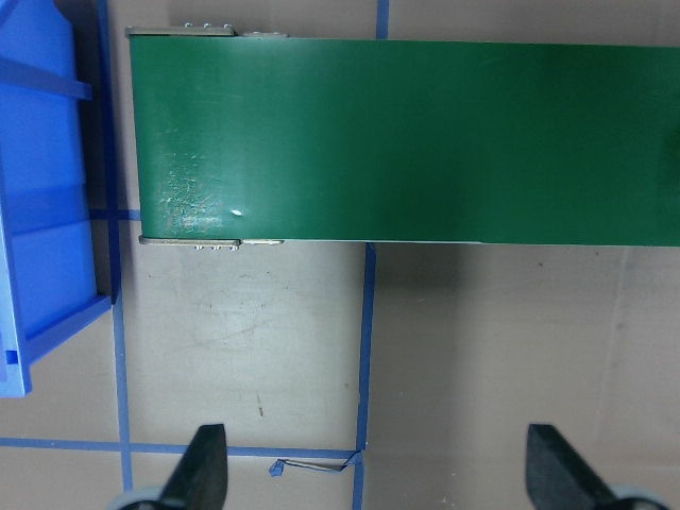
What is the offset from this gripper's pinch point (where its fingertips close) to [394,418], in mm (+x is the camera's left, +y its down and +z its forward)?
(-39, 104, 333)

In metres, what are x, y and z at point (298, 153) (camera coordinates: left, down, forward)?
(0.034, -0.079, 0.375)

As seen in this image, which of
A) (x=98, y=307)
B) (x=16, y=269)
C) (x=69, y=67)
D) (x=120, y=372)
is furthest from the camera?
(x=120, y=372)

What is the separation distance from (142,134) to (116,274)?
155 mm

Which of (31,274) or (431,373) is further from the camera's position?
(431,373)

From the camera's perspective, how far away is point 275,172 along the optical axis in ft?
1.239

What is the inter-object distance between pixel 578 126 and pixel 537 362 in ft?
0.756

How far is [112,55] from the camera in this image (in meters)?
0.424

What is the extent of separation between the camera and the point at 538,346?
47.9cm

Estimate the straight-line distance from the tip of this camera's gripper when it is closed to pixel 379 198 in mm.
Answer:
244

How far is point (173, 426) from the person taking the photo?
0.494m

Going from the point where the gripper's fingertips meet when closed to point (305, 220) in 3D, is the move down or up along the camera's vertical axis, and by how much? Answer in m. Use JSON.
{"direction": "up", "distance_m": 0.086}

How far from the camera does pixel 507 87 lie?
0.366 meters

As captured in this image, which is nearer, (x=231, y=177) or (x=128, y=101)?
(x=231, y=177)

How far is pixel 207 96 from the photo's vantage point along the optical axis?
1.203 feet

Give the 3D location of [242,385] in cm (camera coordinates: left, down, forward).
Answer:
(9.9, 12.6, 48.6)

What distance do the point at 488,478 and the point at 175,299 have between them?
36.3 cm

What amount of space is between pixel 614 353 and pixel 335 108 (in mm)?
357

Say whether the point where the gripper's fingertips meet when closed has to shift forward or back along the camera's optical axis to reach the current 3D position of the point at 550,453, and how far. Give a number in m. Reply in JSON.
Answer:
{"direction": "back", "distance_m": 0.032}

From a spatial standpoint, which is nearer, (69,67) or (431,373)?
(69,67)

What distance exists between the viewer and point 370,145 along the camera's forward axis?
374 mm

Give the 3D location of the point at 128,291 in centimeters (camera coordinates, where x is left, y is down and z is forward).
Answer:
(20.3, 3.3, 46.7)

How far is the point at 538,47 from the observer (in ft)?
1.181

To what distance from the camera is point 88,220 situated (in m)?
0.448

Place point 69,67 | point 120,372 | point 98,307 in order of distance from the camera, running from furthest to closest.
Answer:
point 120,372
point 98,307
point 69,67

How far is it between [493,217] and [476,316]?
0.410 feet

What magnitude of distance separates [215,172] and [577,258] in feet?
1.099
